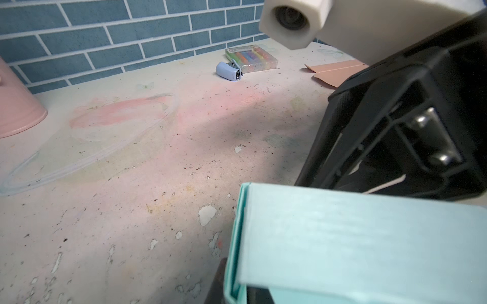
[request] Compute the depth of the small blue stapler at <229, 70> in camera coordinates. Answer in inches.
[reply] 15.3
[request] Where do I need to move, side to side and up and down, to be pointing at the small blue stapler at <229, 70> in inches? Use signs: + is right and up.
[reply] -0.5, +3.8
